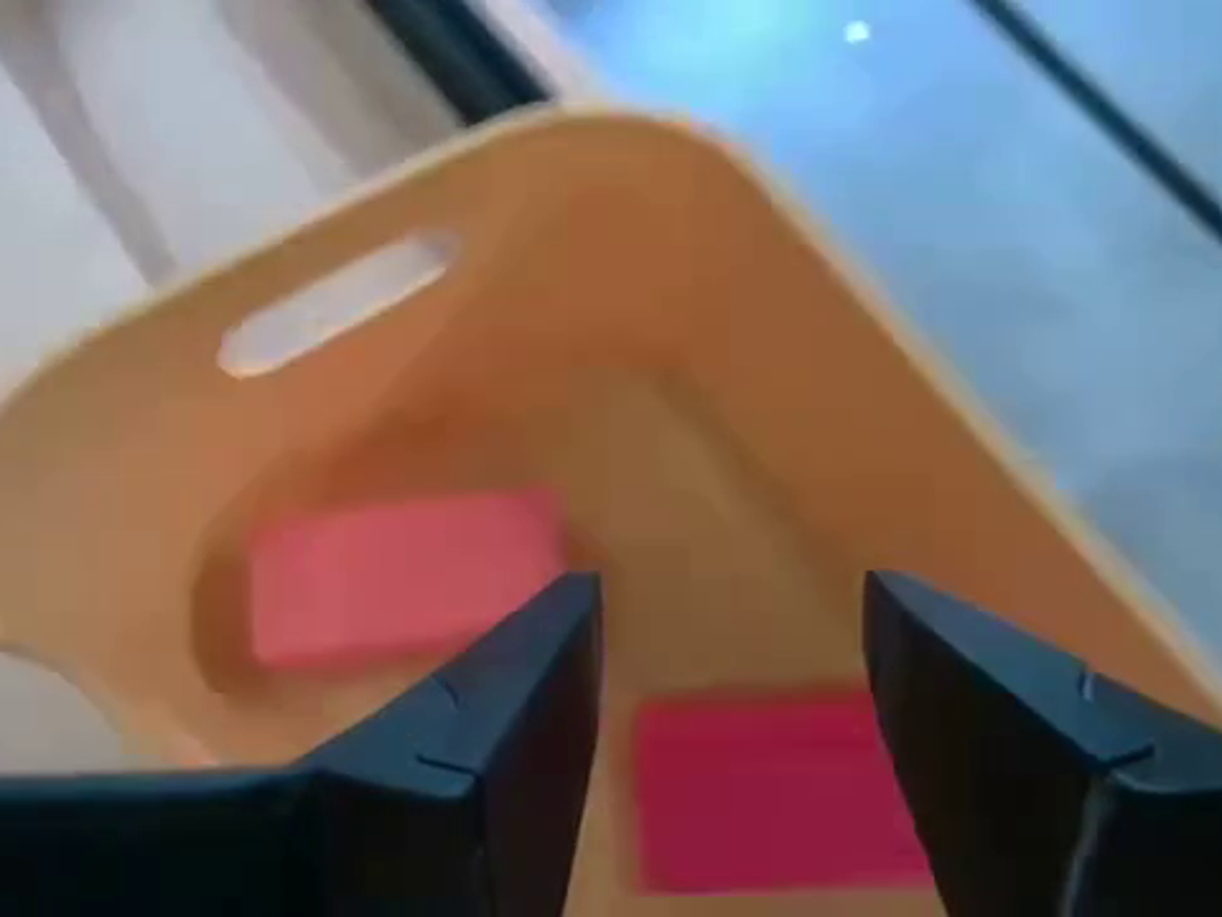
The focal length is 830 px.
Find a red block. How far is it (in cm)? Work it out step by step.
Pixel: (390, 576)
Edges: (253, 603), (562, 552)
Size in the image = √((562 - 253)² + (603 - 552)²) = 313 px
Physical size ≈ 5.7 cm
Depth = focal length · physical size / size in the image = 830 · 5.7 / 313 = 15.1 cm
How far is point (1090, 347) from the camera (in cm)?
86.8
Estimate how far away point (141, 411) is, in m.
0.129
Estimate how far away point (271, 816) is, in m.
0.035
